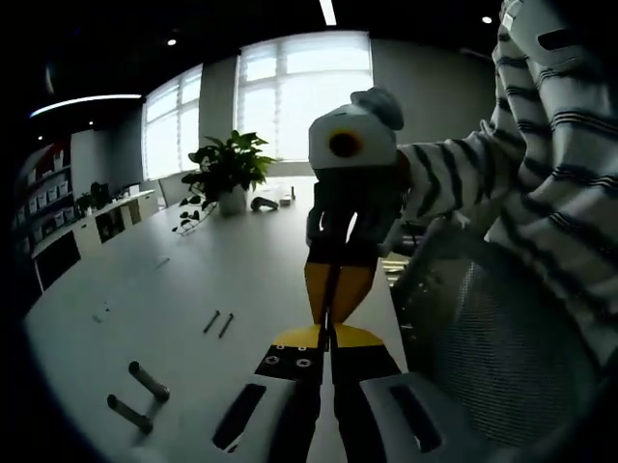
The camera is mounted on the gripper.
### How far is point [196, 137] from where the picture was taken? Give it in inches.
94.9in

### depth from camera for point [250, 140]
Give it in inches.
28.7in

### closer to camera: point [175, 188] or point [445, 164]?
Point [445, 164]

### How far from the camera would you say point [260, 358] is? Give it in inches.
8.9in

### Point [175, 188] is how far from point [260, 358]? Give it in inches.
65.4in

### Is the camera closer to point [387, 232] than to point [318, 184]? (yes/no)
Yes

